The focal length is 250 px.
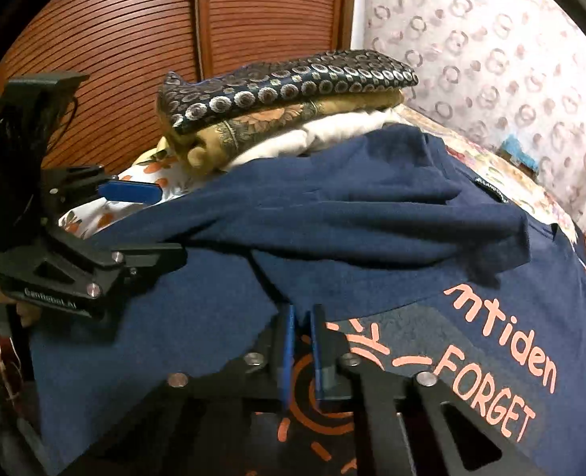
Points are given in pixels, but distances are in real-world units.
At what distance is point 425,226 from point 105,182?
298mm

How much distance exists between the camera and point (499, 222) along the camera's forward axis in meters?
0.134

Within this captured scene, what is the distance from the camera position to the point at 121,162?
2.132ft

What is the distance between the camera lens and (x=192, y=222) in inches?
6.66

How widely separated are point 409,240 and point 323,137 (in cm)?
17.1

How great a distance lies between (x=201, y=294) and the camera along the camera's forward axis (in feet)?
0.485

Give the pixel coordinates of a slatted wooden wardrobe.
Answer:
[143,37]

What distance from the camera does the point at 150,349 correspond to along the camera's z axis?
118 millimetres

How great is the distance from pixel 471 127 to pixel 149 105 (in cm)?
190.6

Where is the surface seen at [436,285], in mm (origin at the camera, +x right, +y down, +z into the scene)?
(99, 32, 148)

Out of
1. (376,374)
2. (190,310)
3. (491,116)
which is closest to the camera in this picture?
(376,374)

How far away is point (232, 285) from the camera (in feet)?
0.504

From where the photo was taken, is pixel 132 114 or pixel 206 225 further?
pixel 132 114

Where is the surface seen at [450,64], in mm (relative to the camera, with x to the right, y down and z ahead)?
(1089, -1251, 1149)

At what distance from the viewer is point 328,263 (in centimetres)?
15.8

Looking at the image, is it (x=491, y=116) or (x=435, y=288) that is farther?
(x=491, y=116)

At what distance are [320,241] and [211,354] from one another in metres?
0.096

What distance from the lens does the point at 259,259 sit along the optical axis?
162 millimetres
